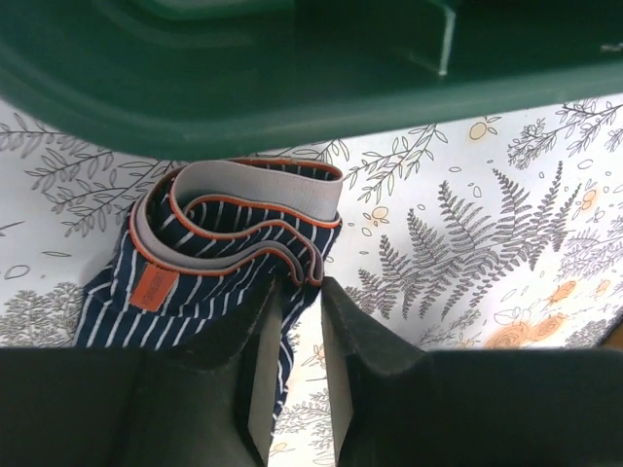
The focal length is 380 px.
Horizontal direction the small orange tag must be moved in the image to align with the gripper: right.
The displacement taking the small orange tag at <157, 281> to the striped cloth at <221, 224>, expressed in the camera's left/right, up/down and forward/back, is 0.020 metres to the right, 0.019 metres up and 0.006 metres forward.
